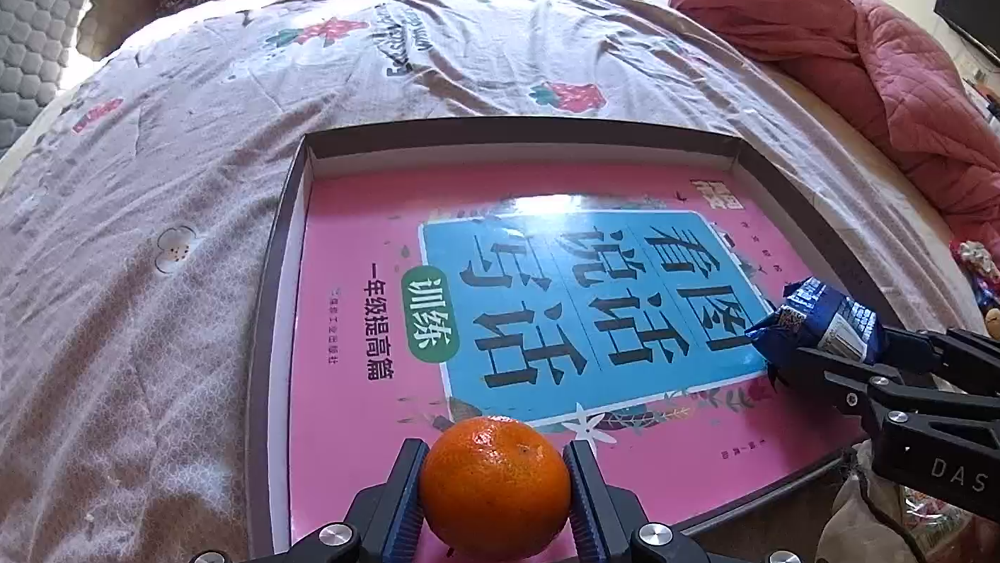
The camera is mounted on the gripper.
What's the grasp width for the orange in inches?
1.4 in
